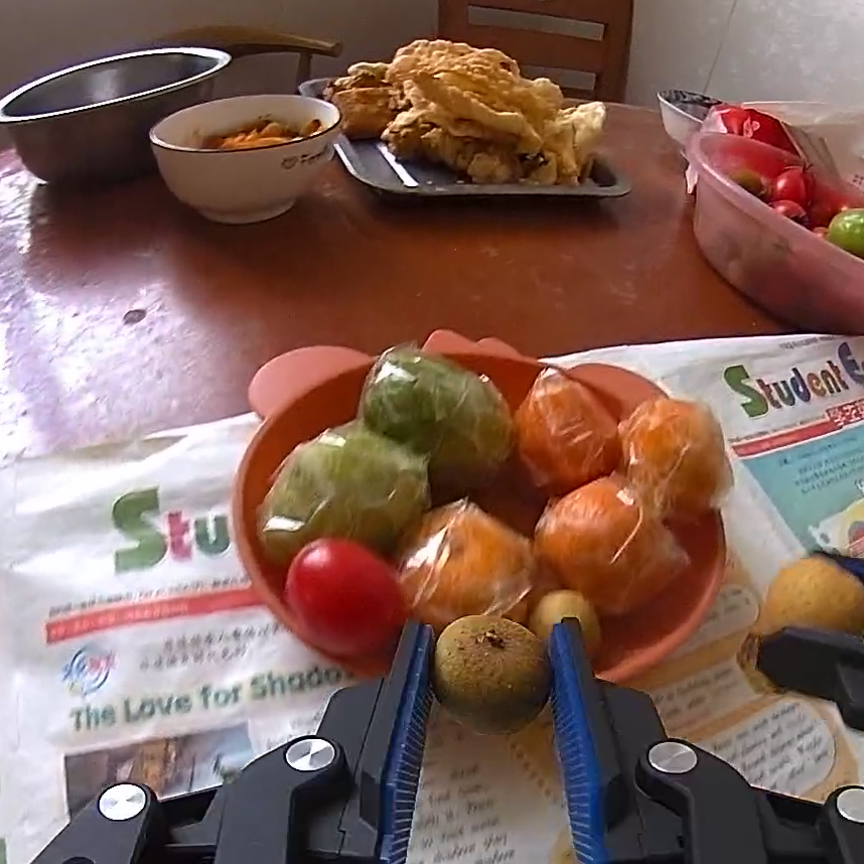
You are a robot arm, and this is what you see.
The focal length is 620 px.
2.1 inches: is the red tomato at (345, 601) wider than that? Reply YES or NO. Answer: NO
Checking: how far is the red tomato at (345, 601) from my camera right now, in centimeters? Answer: 14 centimeters
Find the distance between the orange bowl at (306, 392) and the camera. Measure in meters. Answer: 0.20 meters
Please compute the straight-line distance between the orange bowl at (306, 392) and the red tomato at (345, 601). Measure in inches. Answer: 4 inches
